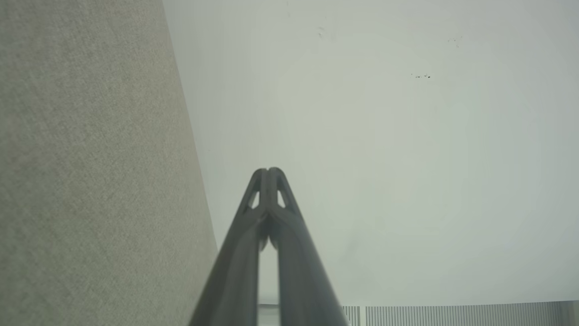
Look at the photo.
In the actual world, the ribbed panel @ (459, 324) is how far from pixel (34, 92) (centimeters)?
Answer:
About 143.4 cm.
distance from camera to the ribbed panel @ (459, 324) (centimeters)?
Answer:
Maybe 103.1 cm.
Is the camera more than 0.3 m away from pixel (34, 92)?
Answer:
No.
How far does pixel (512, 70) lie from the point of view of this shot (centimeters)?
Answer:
Pixel (512, 70) sits about 57.0 cm away.
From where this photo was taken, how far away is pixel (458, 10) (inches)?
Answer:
I'd estimate 19.6 in.
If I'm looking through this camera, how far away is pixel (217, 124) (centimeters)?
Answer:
65.0 cm from the camera.
